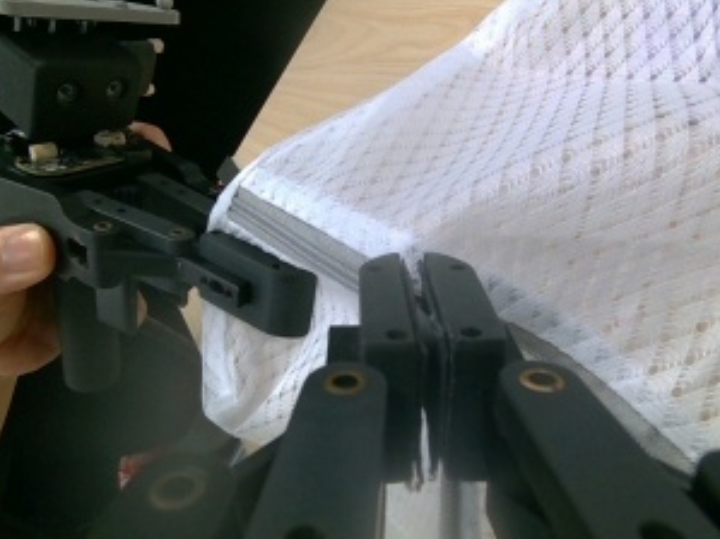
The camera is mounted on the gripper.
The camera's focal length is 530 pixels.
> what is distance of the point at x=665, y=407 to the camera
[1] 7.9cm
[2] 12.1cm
2
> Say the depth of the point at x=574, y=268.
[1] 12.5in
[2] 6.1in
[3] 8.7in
2
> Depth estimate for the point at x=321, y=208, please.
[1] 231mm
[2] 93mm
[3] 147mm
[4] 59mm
3
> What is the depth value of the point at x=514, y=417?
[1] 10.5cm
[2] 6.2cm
2
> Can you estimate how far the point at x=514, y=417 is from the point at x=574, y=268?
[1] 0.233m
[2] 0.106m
2
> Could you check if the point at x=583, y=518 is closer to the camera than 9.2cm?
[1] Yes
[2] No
1
